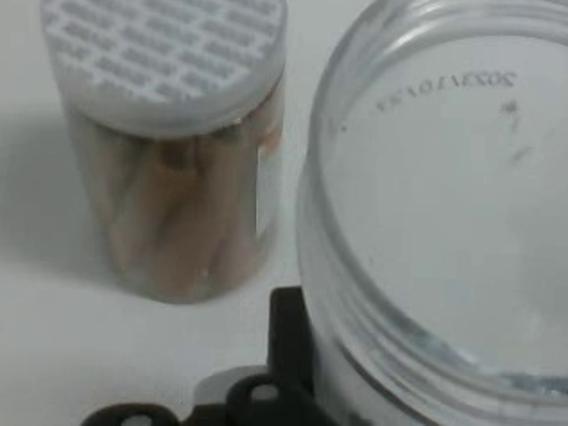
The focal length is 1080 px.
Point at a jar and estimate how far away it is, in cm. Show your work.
Pixel: (163, 8)
Edge pixels: (65, 110), (282, 110)
Span in pixels = 282 - 65 = 217 px
True span ≈ 5.9 cm
Depth = focal length * true span / span in pixels = 1080 * 5.9 / 217 = 29.4 cm
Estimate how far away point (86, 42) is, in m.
0.27
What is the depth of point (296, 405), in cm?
14.1
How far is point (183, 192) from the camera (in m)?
0.31
